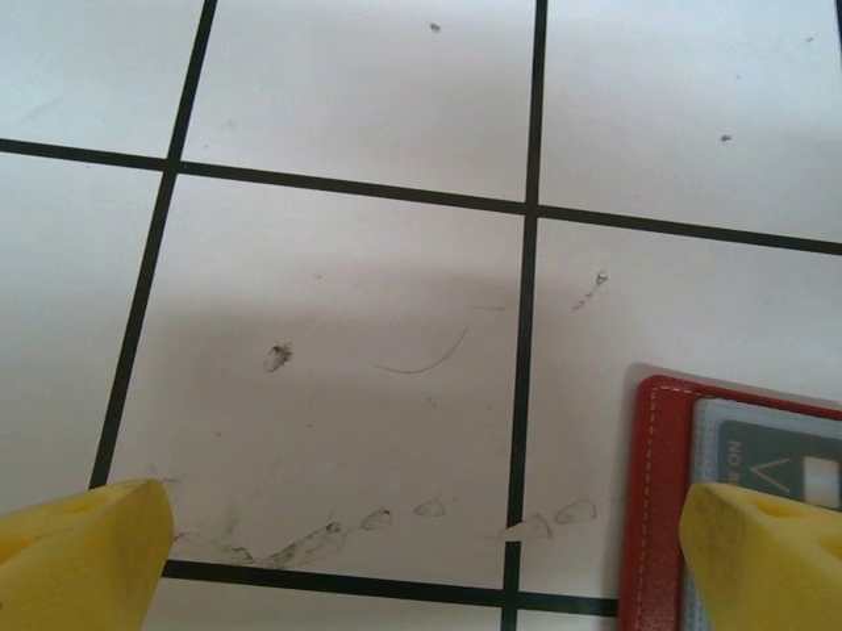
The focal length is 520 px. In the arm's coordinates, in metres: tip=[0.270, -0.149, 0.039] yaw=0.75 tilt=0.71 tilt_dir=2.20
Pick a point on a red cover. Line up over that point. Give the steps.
Red cover: pixel (659, 467)
Going straight down, the gripper lands at: (411, 493)
Error right in the image ~ 0.060 m
Error up in the image ~ 0.006 m
Image right, in the arm's axes = (cos(yaw), sin(yaw)) = (cos(0.75), sin(0.75)) = (0.732, 0.682)
Image up, in the arm's axes = (-sin(yaw), cos(yaw)) = (-0.682, 0.732)
Move = error right * image right + error up * image up = 0.060 * (0.732, 0.682) + 0.006 * (-0.682, 0.732) = (0.040, 0.045) m
Target = tip + move = (0.270, -0.149) + (0.040, 0.045) = (0.310, -0.104) m
Distance to move = sqrt(0.040**2 + 0.045**2) = 0.060 m
Already lined up (within 0.02 m)? 0.060 >= 0.02, so no
